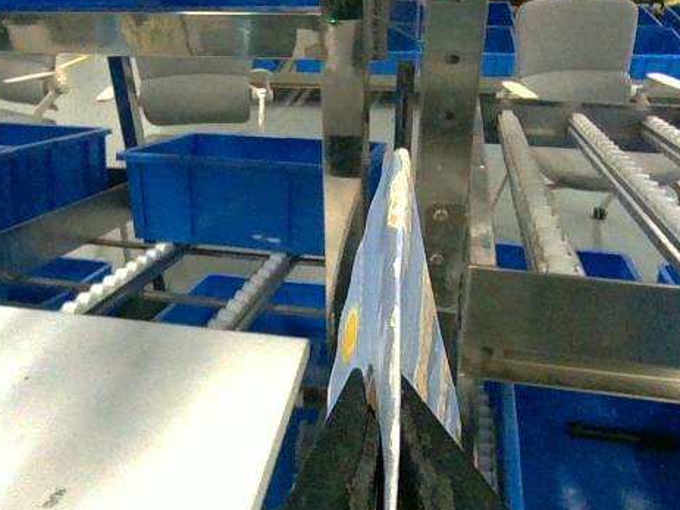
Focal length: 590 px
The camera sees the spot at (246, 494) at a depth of 48.2 cm.
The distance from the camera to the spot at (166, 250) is 111.1 cm.
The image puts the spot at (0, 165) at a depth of 108.2 cm.
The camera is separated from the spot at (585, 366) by 51.2 cm.
